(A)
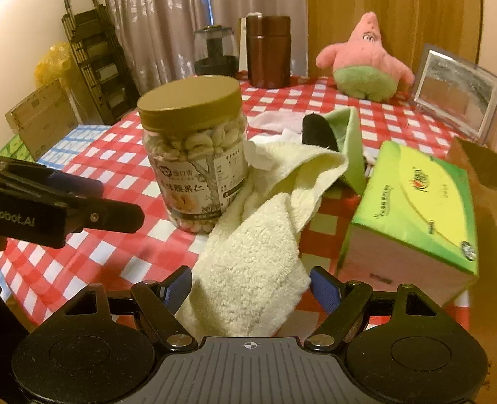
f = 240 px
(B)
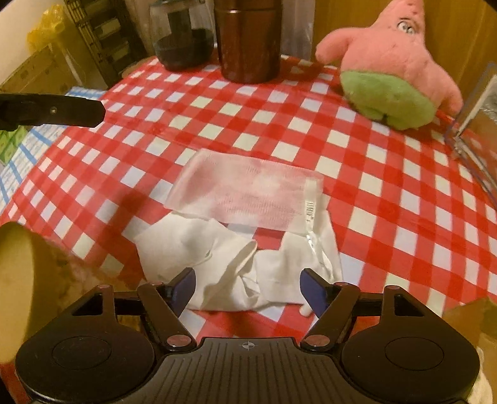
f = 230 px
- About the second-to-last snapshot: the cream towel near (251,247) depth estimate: 154 millimetres
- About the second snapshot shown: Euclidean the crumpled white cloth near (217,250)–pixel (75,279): 114 millimetres
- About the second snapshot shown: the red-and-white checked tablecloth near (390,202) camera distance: 229 millimetres
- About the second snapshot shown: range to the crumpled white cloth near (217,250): 191 millimetres
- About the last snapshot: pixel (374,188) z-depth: 240 millimetres
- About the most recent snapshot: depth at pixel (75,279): 114 millimetres
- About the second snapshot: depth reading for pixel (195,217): 221 millimetres
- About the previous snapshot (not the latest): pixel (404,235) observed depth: 120 millimetres
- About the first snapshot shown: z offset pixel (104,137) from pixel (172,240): 200 millimetres
